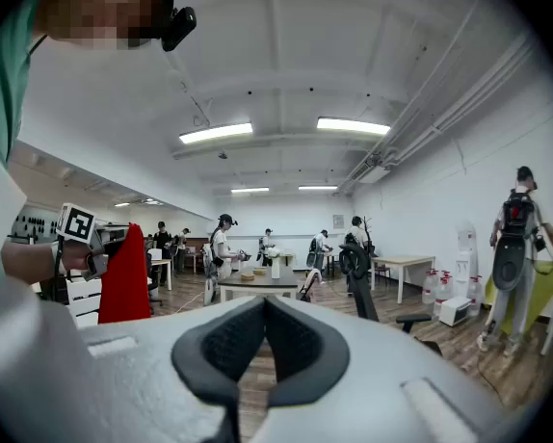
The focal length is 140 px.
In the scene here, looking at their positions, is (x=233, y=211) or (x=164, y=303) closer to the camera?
(x=164, y=303)

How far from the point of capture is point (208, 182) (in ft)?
17.01

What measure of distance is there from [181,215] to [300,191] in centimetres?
532.9

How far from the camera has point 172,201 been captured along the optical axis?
11.538ft

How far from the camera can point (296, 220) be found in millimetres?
6132

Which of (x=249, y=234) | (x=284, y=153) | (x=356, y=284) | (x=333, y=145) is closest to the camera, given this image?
(x=356, y=284)

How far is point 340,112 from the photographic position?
8.530 ft

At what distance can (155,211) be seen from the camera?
221.04 inches

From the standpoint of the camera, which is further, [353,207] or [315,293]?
[353,207]

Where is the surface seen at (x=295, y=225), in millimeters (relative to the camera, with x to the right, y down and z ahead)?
(796, 182, 6102)

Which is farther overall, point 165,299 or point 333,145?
point 333,145

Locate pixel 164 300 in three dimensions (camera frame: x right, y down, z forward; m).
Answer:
(-2.344, 1.687, 2.308)

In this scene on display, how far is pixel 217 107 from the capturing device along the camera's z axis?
2357 millimetres

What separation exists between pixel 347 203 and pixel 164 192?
22.474 feet

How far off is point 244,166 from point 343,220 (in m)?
4.65

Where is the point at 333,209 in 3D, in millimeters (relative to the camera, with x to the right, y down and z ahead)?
(2521, -532, 6185)

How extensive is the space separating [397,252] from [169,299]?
5801mm

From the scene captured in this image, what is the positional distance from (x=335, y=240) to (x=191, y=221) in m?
6.35

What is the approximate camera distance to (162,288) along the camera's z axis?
2.97 m

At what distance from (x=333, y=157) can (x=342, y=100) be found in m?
1.89

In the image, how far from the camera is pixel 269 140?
3355mm

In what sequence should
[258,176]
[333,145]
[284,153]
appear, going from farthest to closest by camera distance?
[258,176] → [284,153] → [333,145]

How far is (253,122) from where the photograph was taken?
2908 mm
